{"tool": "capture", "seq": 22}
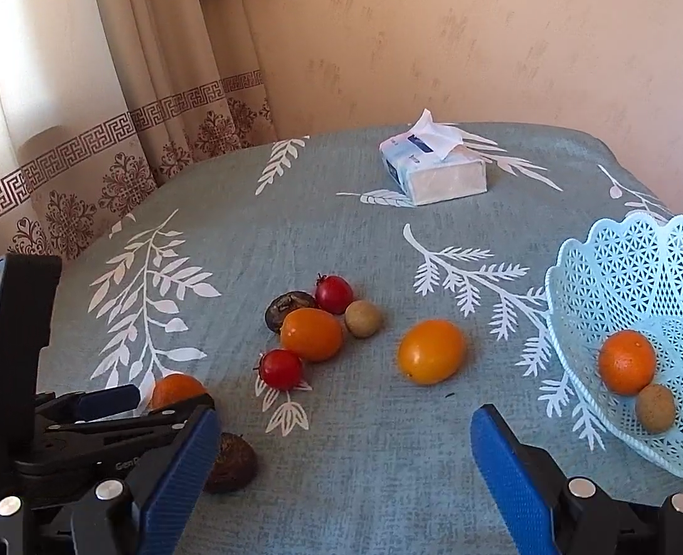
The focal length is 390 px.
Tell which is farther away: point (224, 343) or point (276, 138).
Point (276, 138), it's more distant.
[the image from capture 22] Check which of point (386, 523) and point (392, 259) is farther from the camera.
I think point (392, 259).
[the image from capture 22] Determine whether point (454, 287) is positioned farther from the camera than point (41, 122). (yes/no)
no
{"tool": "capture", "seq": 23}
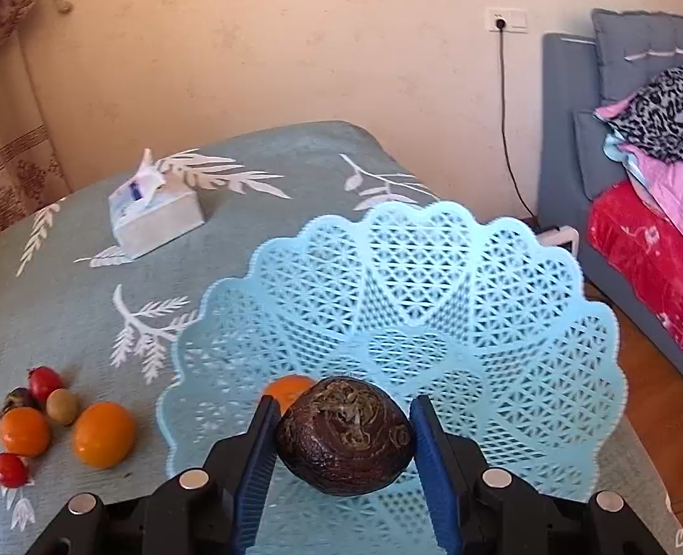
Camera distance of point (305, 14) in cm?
That's 94.5 cm.
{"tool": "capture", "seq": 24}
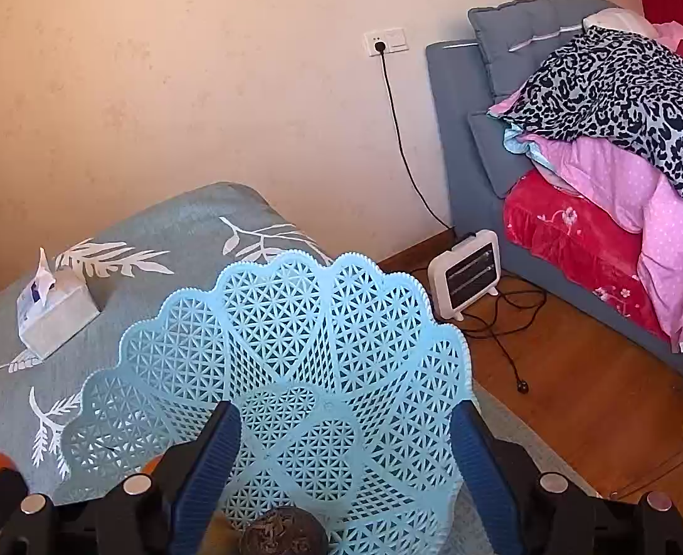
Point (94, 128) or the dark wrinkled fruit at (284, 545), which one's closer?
I'd say the dark wrinkled fruit at (284, 545).
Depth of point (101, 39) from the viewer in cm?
Approximately 80.0 cm.
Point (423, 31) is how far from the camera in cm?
I'd estimate 124.2 cm.
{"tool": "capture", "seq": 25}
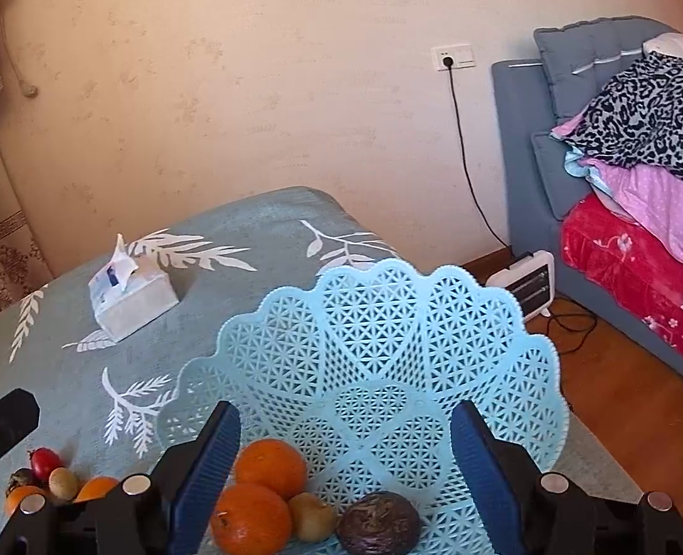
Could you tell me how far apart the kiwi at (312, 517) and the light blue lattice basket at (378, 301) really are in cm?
Looks like 14.5 cm.
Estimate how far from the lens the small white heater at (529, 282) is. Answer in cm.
Roughly 119.8 cm from the viewpoint.
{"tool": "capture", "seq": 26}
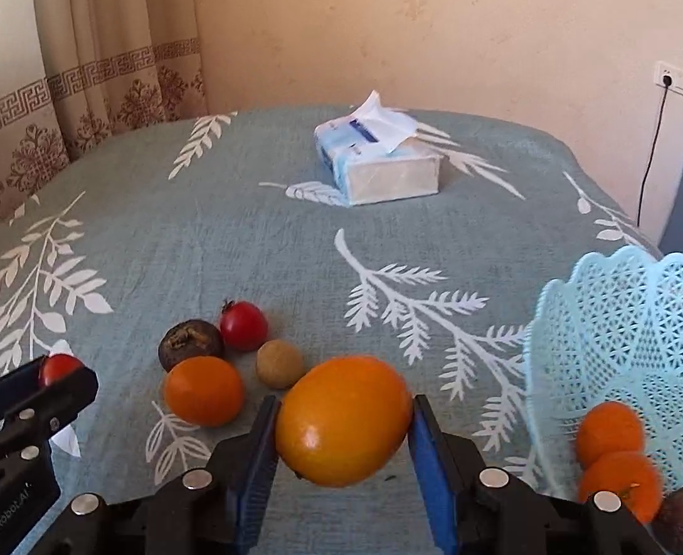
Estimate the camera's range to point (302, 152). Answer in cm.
Close to 45.5 cm.
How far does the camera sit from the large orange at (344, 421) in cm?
That's 9.6 cm.
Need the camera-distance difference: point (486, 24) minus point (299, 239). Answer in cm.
Something like 56.3 cm.
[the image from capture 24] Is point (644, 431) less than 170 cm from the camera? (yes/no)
yes
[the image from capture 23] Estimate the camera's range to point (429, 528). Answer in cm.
Approximately 13.2 cm.
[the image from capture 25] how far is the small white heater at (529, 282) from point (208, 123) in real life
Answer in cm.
~114.8 cm
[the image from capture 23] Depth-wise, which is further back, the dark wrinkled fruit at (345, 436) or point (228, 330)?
It's point (228, 330).
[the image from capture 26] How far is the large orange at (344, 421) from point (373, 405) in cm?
Straight line: 0.9 cm.
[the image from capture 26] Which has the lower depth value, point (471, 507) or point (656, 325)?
I'd say point (471, 507).
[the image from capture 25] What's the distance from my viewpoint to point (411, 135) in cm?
Around 128.3 cm.
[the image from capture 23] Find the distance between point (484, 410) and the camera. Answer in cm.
18.2 cm.
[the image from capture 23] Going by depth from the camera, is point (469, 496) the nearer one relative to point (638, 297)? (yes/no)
yes
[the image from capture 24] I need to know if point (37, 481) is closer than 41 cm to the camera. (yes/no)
yes
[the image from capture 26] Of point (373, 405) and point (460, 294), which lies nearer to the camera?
The closer one is point (373, 405).
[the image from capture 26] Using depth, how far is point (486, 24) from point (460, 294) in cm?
Straight line: 102.3 cm.
